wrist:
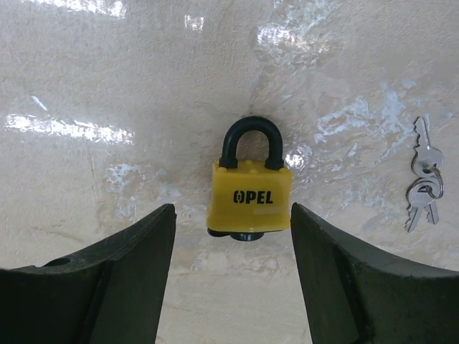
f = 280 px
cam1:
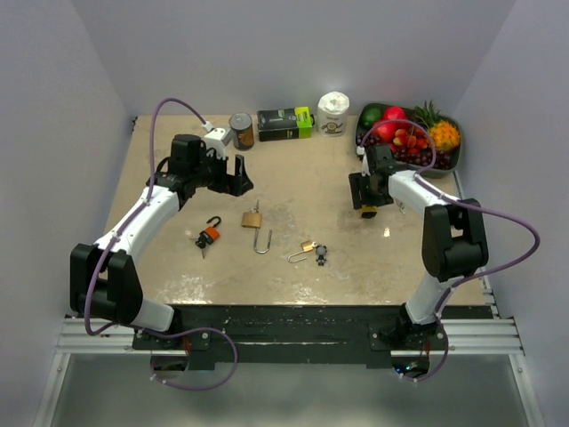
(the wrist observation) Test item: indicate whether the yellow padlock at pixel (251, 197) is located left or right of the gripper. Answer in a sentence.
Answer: With respect to the fingers, the yellow padlock at pixel (251, 197) is located on the right.
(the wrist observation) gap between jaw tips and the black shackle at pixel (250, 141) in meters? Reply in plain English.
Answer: Distance from the fingertips to the black shackle at pixel (250, 141): 0.044m.
